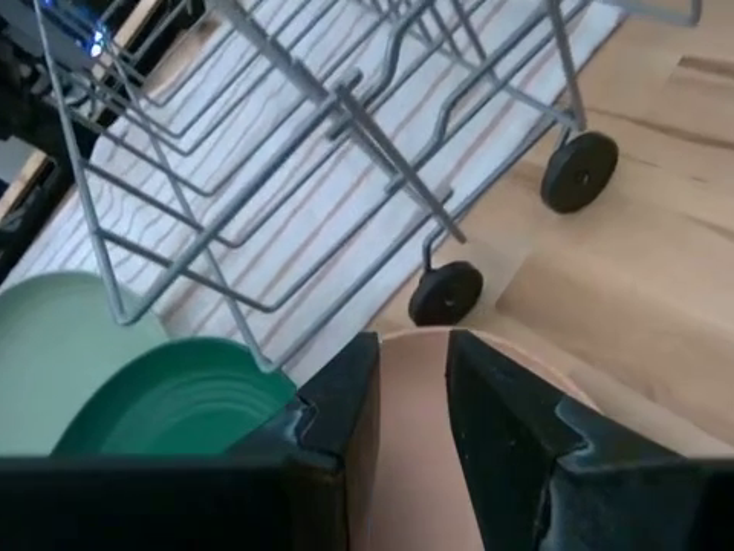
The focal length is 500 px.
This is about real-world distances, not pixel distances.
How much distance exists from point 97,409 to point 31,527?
13.02 inches

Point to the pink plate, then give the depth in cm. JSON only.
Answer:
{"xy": [407, 458], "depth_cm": 27.2}

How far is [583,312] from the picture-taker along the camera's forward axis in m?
0.254

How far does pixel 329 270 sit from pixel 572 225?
0.162 meters

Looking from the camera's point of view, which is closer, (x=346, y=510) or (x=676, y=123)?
(x=346, y=510)

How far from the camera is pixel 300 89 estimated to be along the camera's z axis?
1.405 feet

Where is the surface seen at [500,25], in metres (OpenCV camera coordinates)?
(0.096, -0.179, 0.353)

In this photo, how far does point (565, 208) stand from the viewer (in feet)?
0.894

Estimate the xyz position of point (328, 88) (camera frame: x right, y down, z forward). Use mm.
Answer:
(-33, -161, 428)

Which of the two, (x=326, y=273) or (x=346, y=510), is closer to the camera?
(x=346, y=510)

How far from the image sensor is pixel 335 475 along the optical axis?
0.188 ft

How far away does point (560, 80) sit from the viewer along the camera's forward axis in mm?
313

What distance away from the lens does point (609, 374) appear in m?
0.236

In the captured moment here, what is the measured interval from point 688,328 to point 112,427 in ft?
1.114

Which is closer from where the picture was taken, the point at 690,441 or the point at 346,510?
the point at 346,510

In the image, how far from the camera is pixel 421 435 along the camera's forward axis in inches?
10.71

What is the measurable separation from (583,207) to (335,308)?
0.165 meters

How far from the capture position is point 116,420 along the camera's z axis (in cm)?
32.5
